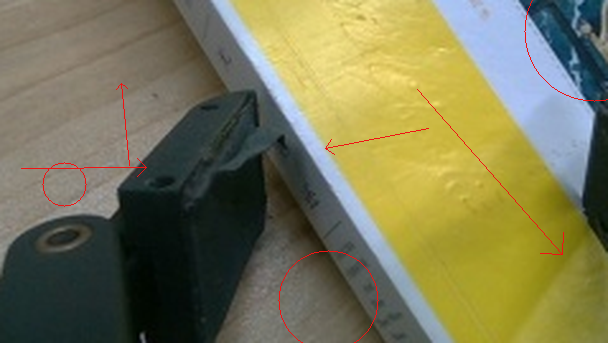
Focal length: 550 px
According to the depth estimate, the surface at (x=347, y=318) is 10.9 cm from the camera.
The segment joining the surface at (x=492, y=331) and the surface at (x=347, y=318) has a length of 3.0 cm.
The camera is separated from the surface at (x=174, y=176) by 7.1 cm.
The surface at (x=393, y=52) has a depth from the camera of 10.1 cm.
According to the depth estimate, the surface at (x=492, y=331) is 8.9 cm from the camera.
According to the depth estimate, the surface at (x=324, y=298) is 11.0 cm from the camera.
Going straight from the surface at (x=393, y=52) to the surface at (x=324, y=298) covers 5.0 cm.
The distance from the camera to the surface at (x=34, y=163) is 11.5 cm.
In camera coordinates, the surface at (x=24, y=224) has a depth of 10.9 cm.
